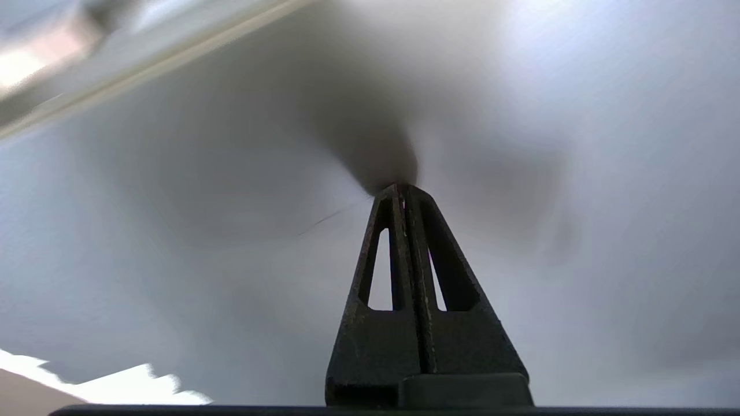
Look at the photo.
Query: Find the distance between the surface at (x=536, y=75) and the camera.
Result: around 181 mm
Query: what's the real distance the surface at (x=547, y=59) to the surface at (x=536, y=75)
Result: around 9 mm
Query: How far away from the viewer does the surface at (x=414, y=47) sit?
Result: around 168 mm
